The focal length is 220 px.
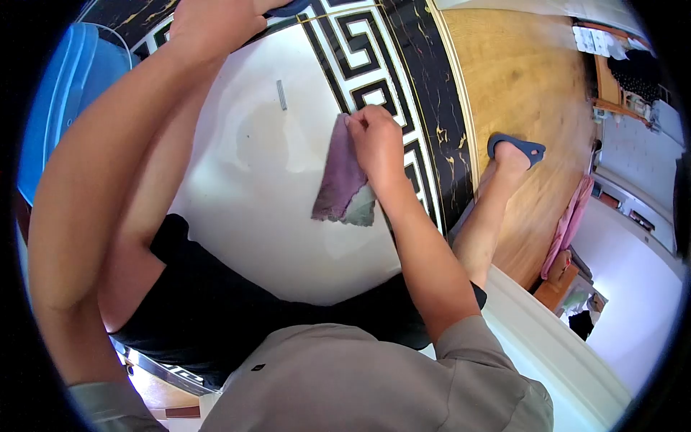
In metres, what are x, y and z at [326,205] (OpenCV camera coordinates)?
(-0.048, -0.008, 0.380)

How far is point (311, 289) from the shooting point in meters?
0.429

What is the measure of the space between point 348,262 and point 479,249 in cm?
31.4

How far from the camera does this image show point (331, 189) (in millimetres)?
375

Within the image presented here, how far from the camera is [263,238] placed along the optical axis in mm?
366

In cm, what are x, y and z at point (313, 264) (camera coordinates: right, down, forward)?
(-8.2, 10.9, 42.5)

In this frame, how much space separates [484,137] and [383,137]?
40.2 cm

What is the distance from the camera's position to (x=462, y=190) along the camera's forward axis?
1.745 ft

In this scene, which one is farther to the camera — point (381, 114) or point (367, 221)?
point (367, 221)

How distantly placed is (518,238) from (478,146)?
2.475 feet

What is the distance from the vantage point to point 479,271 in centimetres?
46.5

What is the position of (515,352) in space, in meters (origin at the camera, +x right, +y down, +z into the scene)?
(0.442, 0.391, 0.385)

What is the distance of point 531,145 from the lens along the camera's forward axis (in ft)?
1.625

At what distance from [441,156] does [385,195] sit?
241mm

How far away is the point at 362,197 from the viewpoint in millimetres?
401

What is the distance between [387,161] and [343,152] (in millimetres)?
98

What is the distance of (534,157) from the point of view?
1.622 ft

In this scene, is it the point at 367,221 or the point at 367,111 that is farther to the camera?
the point at 367,221

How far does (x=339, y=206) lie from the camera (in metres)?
0.389

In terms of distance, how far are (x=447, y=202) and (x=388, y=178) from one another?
30.0 centimetres
